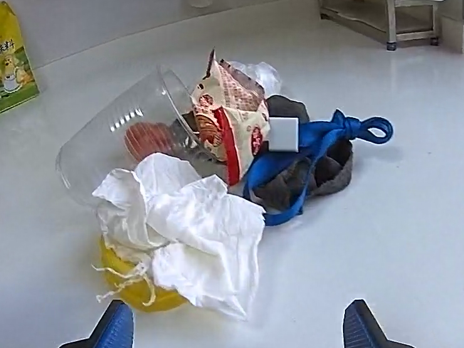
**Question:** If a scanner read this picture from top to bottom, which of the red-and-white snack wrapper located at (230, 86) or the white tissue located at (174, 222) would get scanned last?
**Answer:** the white tissue

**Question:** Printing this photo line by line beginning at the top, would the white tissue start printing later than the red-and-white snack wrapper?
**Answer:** yes

